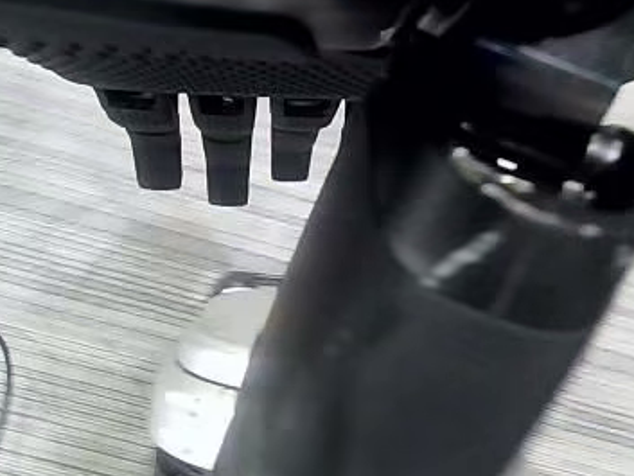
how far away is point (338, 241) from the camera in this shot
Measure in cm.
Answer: 7.0 cm
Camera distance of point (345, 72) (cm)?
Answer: 6.8 cm
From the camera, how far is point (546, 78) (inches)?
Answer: 2.4 in
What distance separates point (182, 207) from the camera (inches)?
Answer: 24.2 in
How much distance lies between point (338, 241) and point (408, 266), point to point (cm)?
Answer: 1.1 cm
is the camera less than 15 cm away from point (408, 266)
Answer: Yes
